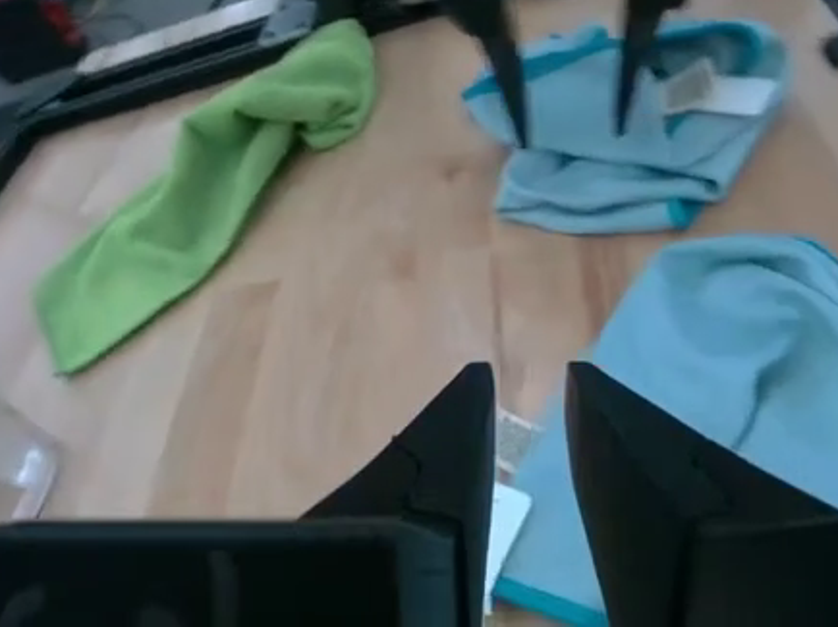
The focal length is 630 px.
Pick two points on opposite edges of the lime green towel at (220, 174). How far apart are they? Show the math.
Actual size ≈ 33.9 cm
Endpoints: (49, 339), (366, 34)
Size in the image = √((366 - 49)² + (339 - 34)²) = 440 px
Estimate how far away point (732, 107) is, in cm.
33.3
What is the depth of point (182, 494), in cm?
31.6
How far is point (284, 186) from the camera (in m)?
0.464
